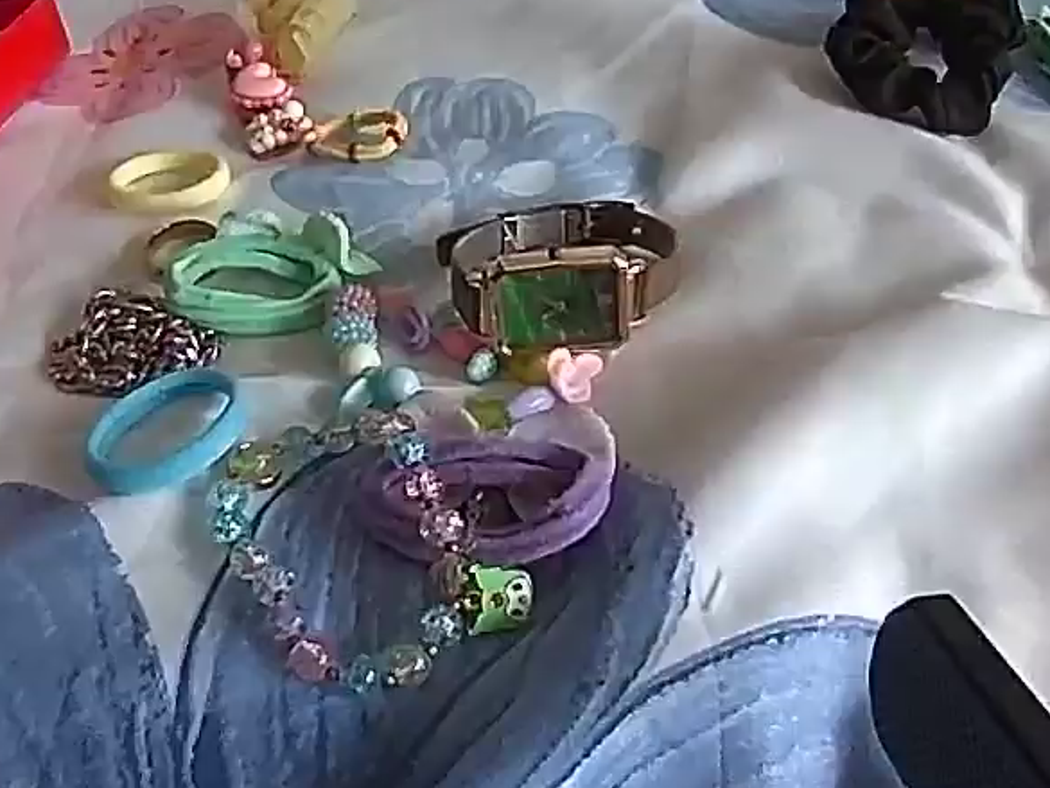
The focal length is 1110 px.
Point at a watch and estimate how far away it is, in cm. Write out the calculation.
Position in the image: (573, 270)
Endpoints: (452, 280), (665, 271)
Apparent span = √((665 − 452)² + (280 − 271)²) = 213 px
True span ≈ 5.0 cm
Distance = focal length × true span / apparent span = 1110 × 5.0 / 213 = 26.1 cm
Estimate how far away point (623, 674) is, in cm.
17.4
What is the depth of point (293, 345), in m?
0.276
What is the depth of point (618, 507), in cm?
20.8
